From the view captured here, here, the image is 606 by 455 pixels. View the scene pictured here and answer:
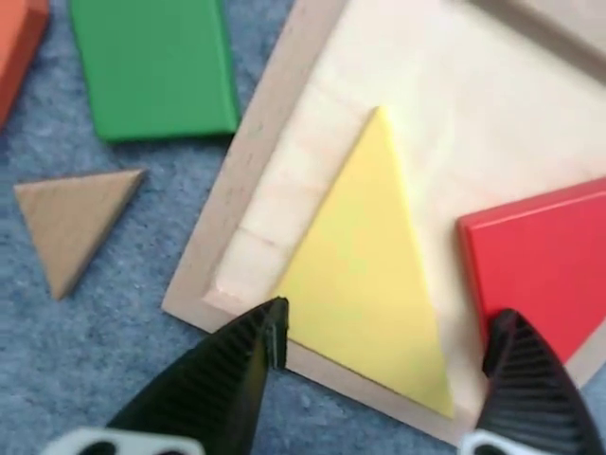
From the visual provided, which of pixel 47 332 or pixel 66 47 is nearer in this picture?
pixel 66 47

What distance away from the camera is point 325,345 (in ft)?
0.42

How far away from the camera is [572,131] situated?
0.355 feet

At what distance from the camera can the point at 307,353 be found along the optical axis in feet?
0.42

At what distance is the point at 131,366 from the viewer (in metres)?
0.14

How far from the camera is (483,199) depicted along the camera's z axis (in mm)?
115

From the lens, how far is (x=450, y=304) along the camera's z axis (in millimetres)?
126

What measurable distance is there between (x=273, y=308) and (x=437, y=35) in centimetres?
7.9

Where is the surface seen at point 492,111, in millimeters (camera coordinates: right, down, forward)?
(45, -29, 107)

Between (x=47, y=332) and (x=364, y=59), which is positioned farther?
(x=47, y=332)

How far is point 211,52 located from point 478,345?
0.363 ft

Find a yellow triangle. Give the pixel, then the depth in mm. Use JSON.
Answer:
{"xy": [365, 276], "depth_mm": 122}

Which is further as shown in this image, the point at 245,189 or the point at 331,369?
the point at 331,369

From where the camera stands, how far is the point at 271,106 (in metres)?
0.10

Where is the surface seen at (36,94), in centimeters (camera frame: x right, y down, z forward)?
(-7.2, -3.5, 11.2)

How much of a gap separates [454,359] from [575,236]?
5.0 centimetres

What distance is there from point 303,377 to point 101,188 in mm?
83

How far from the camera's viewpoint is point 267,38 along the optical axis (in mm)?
106
